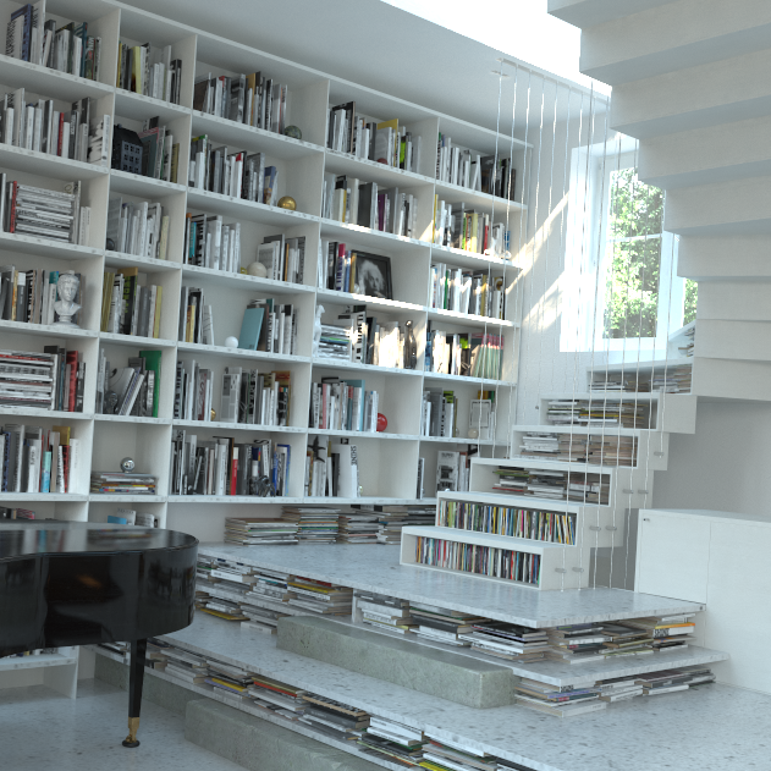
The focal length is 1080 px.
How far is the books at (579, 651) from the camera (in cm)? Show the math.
Edge pixels: (549, 651), (602, 651)
Actual span ≈ 20.0 cm
Apparent span = 602 - 549 = 53 px
Depth = focal length × actual span / apparent span = 1080 × 20.0 / 53 = 407.5 cm
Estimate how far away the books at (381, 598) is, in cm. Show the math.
Edge pixels: (354, 597), (408, 602)
Actual span ≈ 22.2 cm
Apparent span = √((408 - 354)² + (602 - 597)²) = 54 px
Depth = focal length × actual span / apparent span = 1080 × 22.2 / 54 = 444.0 cm
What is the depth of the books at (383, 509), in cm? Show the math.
Edge pixels: (352, 510), (408, 510)
Actual span ≈ 32.0 cm
Apparent span = 408 - 352 = 56 px
Depth = focal length × actual span / apparent span = 1080 × 32.0 / 56 = 617.1 cm
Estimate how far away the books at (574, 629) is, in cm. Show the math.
Edge pixels: (546, 631), (602, 628)
Actual span ≈ 20.7 cm
Apparent span = √((602 - 546)² + (631 - 628)²) = 56 px
Depth = focal length × actual span / apparent span = 1080 × 20.7 / 56 = 399.2 cm
